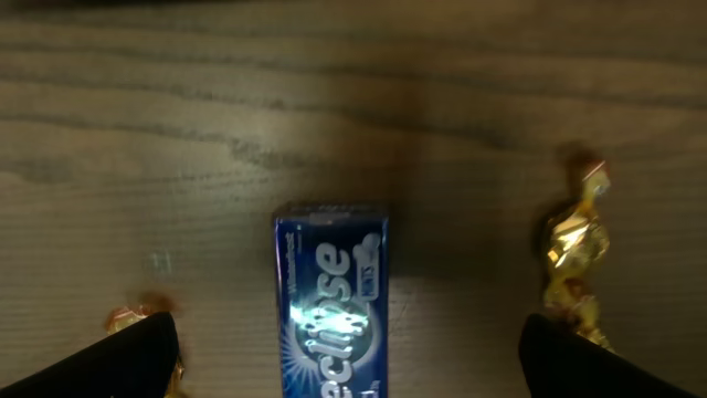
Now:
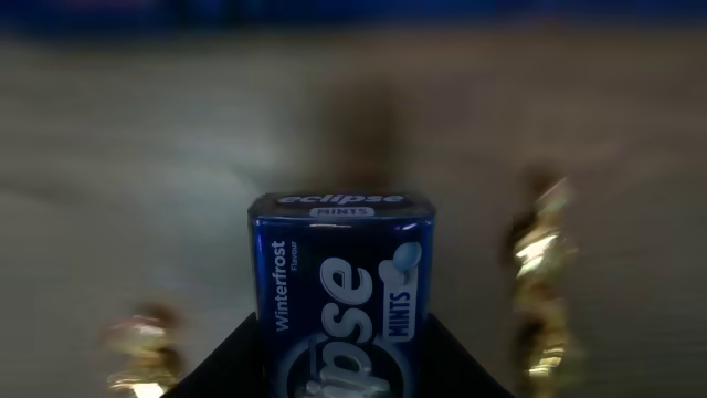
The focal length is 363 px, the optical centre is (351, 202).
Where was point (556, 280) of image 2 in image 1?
[589, 275]
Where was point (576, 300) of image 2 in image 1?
[610, 296]
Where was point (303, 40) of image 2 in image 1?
out of view
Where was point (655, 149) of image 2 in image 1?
out of view
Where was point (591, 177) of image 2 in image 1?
[637, 161]
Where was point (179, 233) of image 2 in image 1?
[180, 220]
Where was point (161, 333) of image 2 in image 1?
hidden
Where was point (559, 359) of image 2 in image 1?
hidden
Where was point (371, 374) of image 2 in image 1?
moved
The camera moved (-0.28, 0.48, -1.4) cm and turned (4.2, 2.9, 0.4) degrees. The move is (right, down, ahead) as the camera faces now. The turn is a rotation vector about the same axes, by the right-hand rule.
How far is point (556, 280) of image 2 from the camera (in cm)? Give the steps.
Match in image 1: (589, 275)
Lens distortion: small
With the camera's turn undone = (589, 275) rotated by (-4.2, -2.9, -0.4) degrees = (568, 299)
Parallax in y = 299 - 280 = 19 px
Pixels from centre = 299 - 202 = 97 px
Depth = (focal length · move down - pixels from centre · move ahead) / parallax = (363 · 0.48 - 97 · (-1.4)) / 19 = (174.24 - (-135.8)) / 19 = 310.04 / 19 = 16.3 cm
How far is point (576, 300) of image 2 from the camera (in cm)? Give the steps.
Match in image 1: (610, 296)
Lens distortion: small
With the camera's turn undone = (610, 296) rotated by (-4.2, -2.9, -0.4) degrees = (589, 319)
Parallax in y = 319 - 300 = 19 px
Pixels from centre = 319 - 202 = 117 px
Depth = (focal length · move down - pixels from centre · move ahead) / parallax = (363 · 0.48 - 117 · (-1.4)) / 19 = (174.24 - (-163.8)) / 19 = 338.04 / 19 = 17.8 cm
